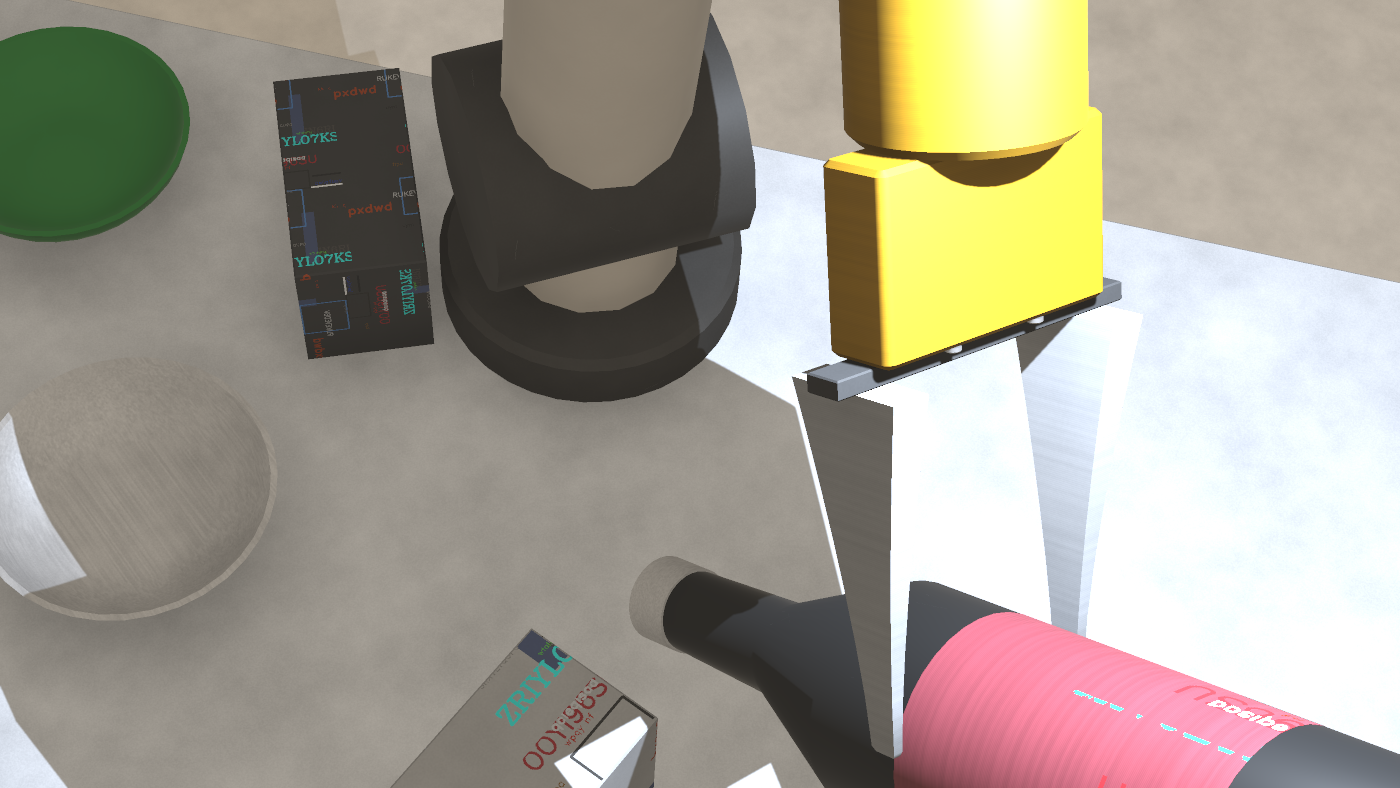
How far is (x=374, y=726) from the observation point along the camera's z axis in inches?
43.78

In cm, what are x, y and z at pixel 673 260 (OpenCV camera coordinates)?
(-1.2, -6.3, 119.8)

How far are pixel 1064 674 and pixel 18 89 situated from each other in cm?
73.8

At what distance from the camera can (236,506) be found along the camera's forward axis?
3.792 feet

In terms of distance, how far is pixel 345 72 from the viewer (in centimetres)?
130.1

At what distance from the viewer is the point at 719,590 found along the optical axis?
85.2cm

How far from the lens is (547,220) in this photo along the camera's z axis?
3.597ft

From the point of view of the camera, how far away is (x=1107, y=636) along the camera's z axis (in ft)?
3.770

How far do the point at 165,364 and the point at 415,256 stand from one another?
0.127 metres

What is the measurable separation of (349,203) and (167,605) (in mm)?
203

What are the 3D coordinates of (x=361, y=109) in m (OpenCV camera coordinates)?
(-0.159, -0.134, 1.201)

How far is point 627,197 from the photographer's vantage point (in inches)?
43.40

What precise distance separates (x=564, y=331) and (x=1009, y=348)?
8.53 inches

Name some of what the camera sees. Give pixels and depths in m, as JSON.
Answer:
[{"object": "bottle", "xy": [991, 697], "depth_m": 0.731}, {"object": "box", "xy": [353, 213], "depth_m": 1.169}]

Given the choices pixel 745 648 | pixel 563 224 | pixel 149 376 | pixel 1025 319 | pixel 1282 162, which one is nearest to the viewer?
pixel 1025 319

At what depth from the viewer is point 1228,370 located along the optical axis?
4.024ft

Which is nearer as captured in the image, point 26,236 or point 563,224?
point 563,224

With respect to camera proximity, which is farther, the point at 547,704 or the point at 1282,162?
the point at 1282,162
